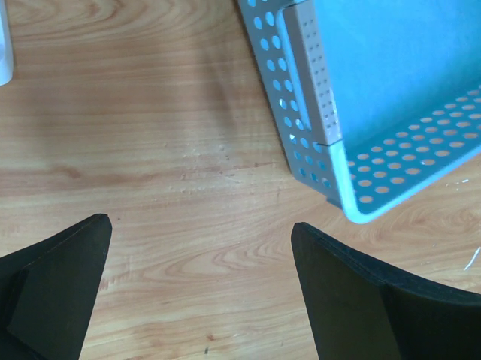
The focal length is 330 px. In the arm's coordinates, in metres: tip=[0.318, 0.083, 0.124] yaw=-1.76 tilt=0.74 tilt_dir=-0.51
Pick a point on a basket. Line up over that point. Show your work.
Basket: at (406, 59)
Spot straight below the gripper: (158, 181)
Error right in the picture ≈ 0.227 m
Error up in the picture ≈ 0.109 m
Picture right, in the arm's axes = (cos(yaw), sin(yaw)) = (cos(-1.76), sin(-1.76)) = (-0.188, -0.982)
Picture up, in the arm's axes = (-sin(yaw), cos(yaw)) = (0.982, -0.188)
Move = error right × picture right + error up × picture up = 0.227 × (-0.188, -0.982) + 0.109 × (0.982, -0.188) = (0.064, -0.243) m
Goal = tip + move = (0.318, 0.083) + (0.064, -0.243) = (0.382, -0.160) m
Distance to move = √(0.064² + (-0.243)²) = 0.251 m
Lined up to begin with (within 0.02 m)? 0.251 ≥ 0.02, so no
